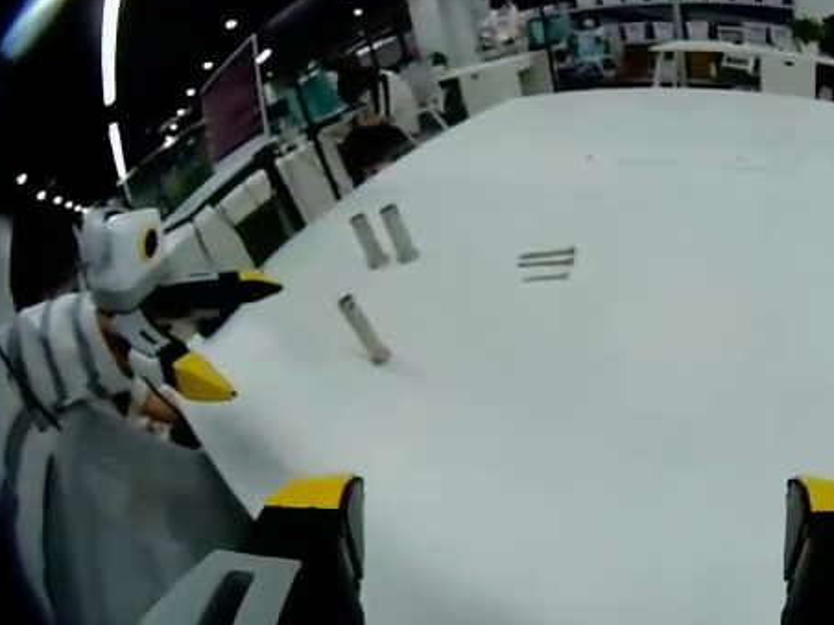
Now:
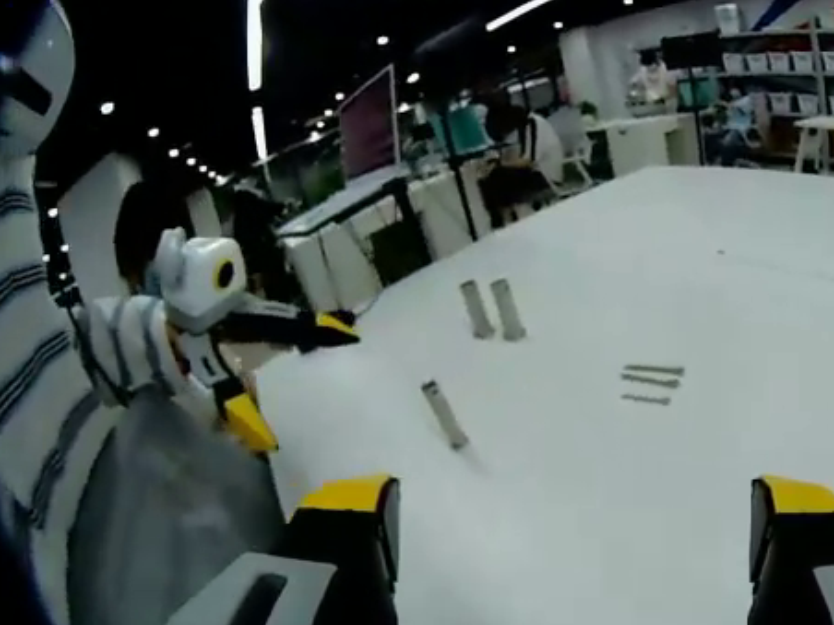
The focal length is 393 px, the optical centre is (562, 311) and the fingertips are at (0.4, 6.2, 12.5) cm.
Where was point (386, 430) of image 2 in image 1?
[316, 359]
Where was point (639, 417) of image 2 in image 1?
[542, 295]
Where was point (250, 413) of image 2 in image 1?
[200, 367]
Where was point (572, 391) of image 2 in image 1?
[477, 286]
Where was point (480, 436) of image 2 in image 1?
[399, 348]
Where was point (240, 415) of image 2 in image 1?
[191, 371]
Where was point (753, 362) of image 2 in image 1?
[638, 234]
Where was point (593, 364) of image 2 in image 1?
[490, 260]
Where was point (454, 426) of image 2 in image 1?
[375, 341]
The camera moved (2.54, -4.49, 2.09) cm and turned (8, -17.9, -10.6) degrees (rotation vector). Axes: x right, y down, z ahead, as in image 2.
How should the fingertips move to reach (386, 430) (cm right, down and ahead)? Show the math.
Match in image 1: (316, 359)
Lens distortion: too large to triangulate
Depth by eye ≈ 32.8 cm
Right of the camera ≈ -16.4 cm
Down from the camera ≈ 11.1 cm
From the fingertips = (right, down, depth) − fingertips = (-16.4, 11.1, 32.8) − (0.4, 6.2, 12.5) = (-16.8, 4.9, 20.3) cm
Between the fingers? no
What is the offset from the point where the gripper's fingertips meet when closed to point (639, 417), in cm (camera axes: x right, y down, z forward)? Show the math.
Match in image 1: (542, 295)
Lens distortion: too large to triangulate
Depth by eye ≈ 28.9 cm
Right of the camera ≈ 5.9 cm
Down from the camera ≈ 8.1 cm
From the fingertips = (right, down, depth) − fingertips = (5.9, 8.1, 28.9) − (0.4, 6.2, 12.5) = (5.5, 1.9, 16.4) cm
Between the fingers? no
